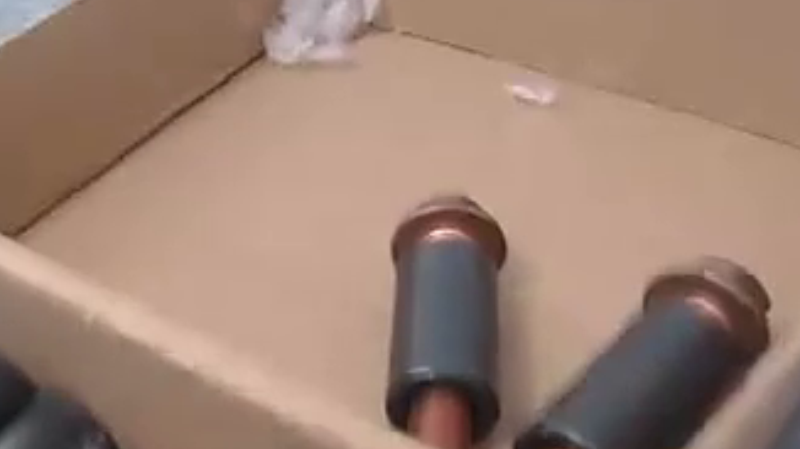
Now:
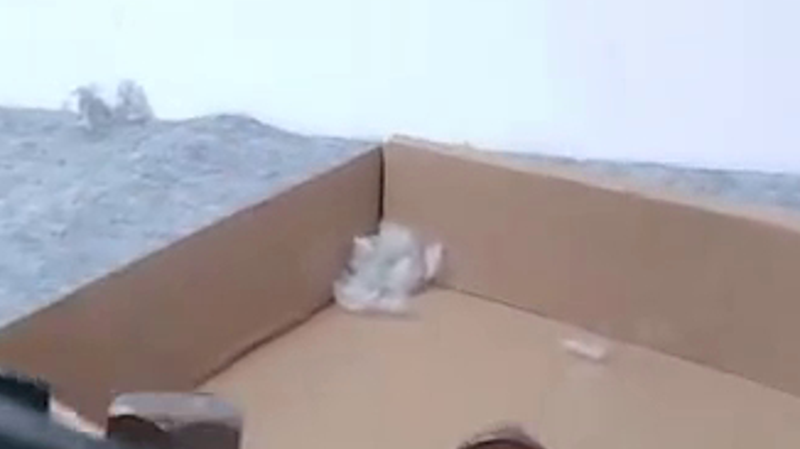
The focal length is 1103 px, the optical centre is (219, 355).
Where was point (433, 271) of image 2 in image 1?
[371, 13]
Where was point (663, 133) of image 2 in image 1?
out of view
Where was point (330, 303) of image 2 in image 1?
[260, 56]
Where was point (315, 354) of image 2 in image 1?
[247, 118]
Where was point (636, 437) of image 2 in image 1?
[591, 195]
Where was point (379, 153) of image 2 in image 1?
out of view
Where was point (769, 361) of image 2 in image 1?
[735, 101]
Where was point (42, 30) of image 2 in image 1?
out of view
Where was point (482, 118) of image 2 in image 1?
out of view
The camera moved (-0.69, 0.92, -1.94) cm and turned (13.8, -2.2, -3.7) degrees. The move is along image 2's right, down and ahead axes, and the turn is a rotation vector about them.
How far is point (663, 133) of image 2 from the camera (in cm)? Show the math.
In image 1: out of view, so can't triangulate
Depth ~ 40.1 cm
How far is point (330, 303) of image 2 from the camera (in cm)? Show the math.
In image 1: (260, 56)
Lens distortion: small
Without the rotation = (260, 56) rotated by (-13.8, 2.2, 3.7) degrees = (311, 333)
Disparity in y = 333 - 303 = 30 px
Pixels from centre = 333 - 355 = -22 px
Depth = (focal length * move down - pixels from centre * move ahead) / disparity = (1103 * 0.92 - (-22) * (-1.94)) / 30 = (1014.76 - 42.68) / 30 = 972.08 / 30 = 32.4 cm
